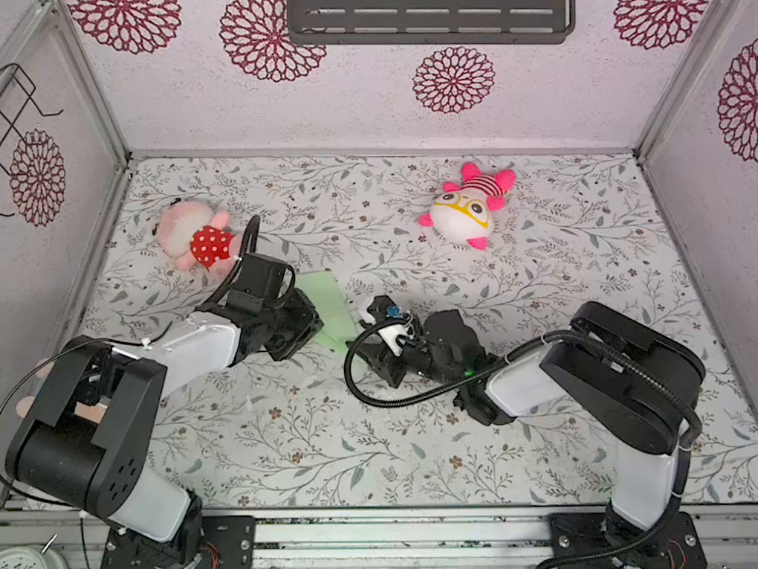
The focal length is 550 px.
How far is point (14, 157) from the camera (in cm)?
91.0
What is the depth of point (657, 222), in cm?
112.8
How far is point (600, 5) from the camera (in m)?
1.02
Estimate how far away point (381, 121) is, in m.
1.23
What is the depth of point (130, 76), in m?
1.13
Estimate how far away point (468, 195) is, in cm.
106.4
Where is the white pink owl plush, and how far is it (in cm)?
(464, 212), 104.0 cm
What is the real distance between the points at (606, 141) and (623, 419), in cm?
89.6
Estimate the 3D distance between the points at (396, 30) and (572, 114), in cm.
49.8
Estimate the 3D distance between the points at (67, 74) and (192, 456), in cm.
74.5
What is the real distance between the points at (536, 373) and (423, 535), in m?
0.34
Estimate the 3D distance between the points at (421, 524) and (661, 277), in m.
0.63
